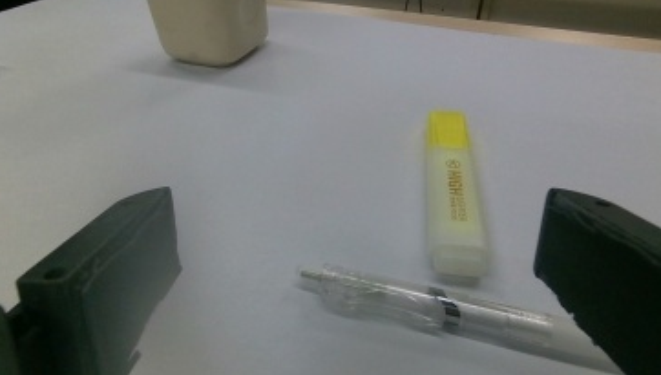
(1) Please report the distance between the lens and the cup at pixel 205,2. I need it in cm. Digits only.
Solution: 29.9
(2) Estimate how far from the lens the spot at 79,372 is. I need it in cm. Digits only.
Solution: 6.0
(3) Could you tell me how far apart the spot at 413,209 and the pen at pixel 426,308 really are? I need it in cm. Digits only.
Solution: 5.9
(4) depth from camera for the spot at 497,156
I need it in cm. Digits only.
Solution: 23.3
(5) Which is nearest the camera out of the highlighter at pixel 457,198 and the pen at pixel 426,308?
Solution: pen
